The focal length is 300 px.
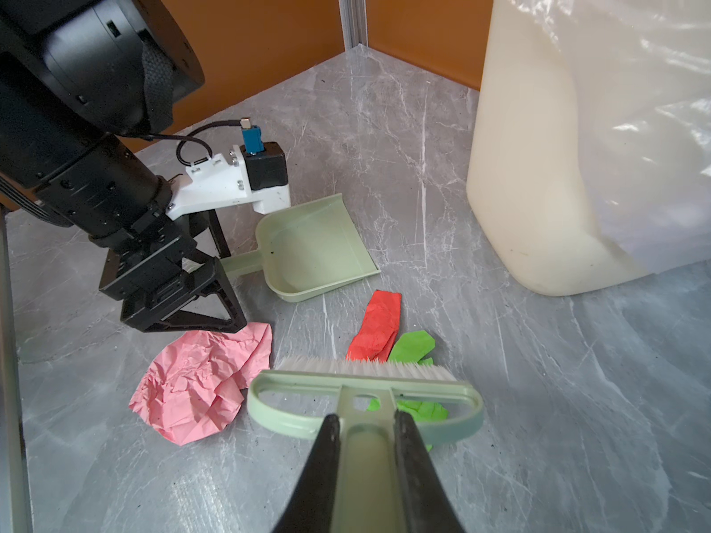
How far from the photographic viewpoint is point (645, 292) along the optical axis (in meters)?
0.28

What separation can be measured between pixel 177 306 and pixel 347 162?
30.3 cm

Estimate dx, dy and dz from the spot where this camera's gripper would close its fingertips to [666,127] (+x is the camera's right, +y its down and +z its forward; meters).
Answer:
(0.131, -0.103, 0.026)

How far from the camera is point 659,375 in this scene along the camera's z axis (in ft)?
0.79

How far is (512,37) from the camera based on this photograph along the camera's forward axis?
20.0cm

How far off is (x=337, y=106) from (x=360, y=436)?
548mm

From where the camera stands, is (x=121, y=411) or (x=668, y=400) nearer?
(x=668, y=400)

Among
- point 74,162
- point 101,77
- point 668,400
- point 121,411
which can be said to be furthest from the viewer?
point 121,411

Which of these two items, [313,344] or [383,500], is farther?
[313,344]

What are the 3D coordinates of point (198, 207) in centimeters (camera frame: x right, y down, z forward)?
(-11.9, -4.2, 23.2)

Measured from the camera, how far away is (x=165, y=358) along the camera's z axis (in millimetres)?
277

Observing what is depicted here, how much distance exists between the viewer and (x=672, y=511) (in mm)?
197

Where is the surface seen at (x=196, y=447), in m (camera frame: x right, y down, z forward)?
(-0.132, 0.142, 0.260)

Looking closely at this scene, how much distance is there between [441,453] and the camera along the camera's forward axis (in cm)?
23.3

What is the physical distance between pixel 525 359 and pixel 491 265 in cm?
9.6

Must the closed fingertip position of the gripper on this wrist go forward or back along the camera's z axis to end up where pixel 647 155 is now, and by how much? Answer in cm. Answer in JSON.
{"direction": "forward", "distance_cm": 3.4}

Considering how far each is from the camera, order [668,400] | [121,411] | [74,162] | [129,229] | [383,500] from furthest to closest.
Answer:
[121,411], [668,400], [129,229], [74,162], [383,500]

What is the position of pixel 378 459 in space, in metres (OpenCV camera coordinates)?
(0.006, 0.044, 0.074)

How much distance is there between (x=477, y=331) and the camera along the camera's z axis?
28.0 cm

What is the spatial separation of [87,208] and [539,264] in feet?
1.10

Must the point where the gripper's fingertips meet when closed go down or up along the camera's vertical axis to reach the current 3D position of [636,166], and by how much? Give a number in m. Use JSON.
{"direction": "up", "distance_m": 0.092}

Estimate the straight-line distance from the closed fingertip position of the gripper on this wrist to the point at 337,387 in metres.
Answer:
0.02

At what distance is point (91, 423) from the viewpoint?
28.3cm

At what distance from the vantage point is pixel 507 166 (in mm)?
247

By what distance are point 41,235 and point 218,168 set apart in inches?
15.25

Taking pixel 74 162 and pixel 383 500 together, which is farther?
pixel 74 162

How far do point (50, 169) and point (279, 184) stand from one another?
0.13m
